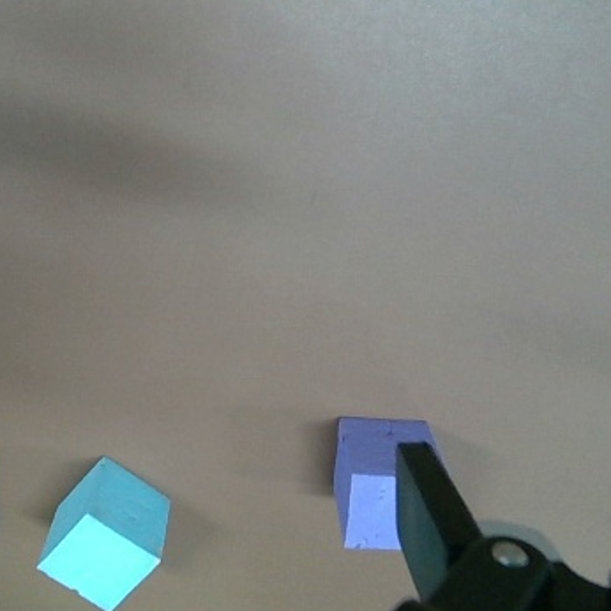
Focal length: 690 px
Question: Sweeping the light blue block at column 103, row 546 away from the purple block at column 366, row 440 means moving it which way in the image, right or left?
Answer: Left.

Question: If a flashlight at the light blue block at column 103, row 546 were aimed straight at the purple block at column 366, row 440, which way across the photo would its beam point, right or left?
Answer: Right.

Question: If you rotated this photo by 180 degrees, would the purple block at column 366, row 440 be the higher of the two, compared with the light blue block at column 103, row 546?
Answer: No.

